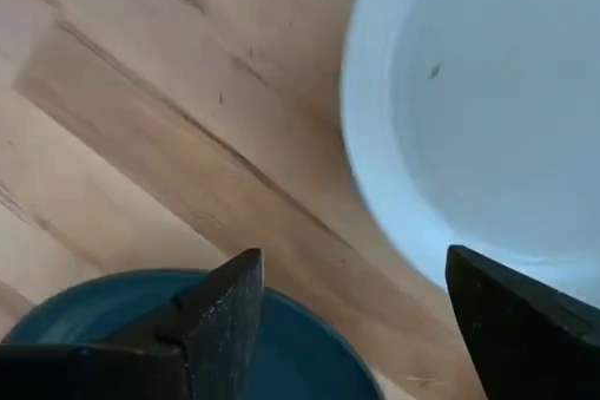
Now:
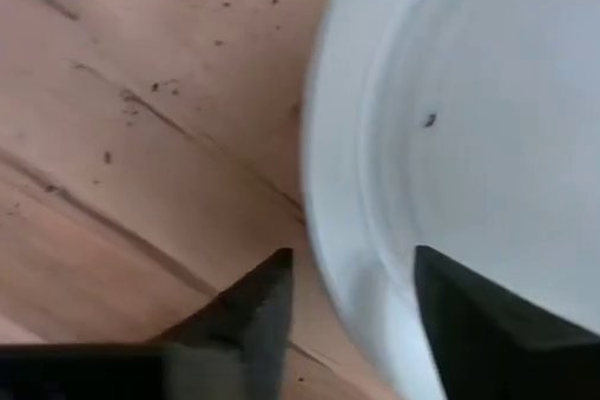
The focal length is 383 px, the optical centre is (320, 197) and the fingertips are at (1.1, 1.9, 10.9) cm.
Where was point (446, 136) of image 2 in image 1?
[449, 83]
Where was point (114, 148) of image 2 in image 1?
[225, 92]
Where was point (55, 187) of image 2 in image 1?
[189, 117]
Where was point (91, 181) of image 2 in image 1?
[210, 113]
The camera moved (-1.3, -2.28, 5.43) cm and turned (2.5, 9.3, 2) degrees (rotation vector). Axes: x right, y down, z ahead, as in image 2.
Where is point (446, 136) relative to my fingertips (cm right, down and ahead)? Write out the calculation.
Match in image 1: (449, 83)
Lens distortion: small
Without the rotation = (449, 83) rotated by (-2.5, -9.3, -2) degrees = (378, 102)
Parallax in x = 378 - 446 = -68 px
Pixels from centre = 378 - 320 = 58 px
Depth = (focal length × move right - pixels from centre × move ahead) / parallax = (383 × (-1.3) - 58 × 5.43) / (-68) = (-497.9 - 314.94) / (-68) = -812.84 / (-68) = 12.0 cm
Right of the camera = (x - centre x) × depth / focal length = (446 - 320) × 12.0 / 383 = 3.9 cm
Down from the camera = (y - centre y) × depth / focal length = (136 - 197) × 12.0 / 383 = -1.9 cm
From the fingertips = (right, down, depth) - fingertips = (3.9, -1.9, 12.0) - (1.1, 1.9, 10.9) = (2.8, -3.8, 1.1) cm
Would the fingertips close on that exact spot? no
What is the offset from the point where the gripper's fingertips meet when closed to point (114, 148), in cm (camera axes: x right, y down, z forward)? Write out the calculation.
Match in image 1: (225, 92)
Lens distortion: small
Without the rotation = (225, 92) rotated by (-2.5, -9.3, -2) degrees = (154, 109)
Parallax in x = 154 - 114 = 40 px
Pixels from centre = 154 - 320 = -166 px
Depth = (focal length × move right - pixels from centre × move ahead) / parallax = (383 × (-1.3) - (-166) × 5.43) / 40 = (-497.9 - (-901.38)) / 40 = 403.48 / 40 = 10.1 cm
Right of the camera = (x - centre x) × depth / focal length = (114 - 320) × 10.1 / 383 = -5.4 cm
Down from the camera = (y - centre y) × depth / focal length = (148 - 197) × 10.1 / 383 = -1.3 cm
From the fingertips = (right, down, depth) - fingertips = (-5.4, -1.3, 10.1) - (1.1, 1.9, 10.9) = (-6.5, -3.2, -0.8) cm
Would the fingertips close on that exact spot? no
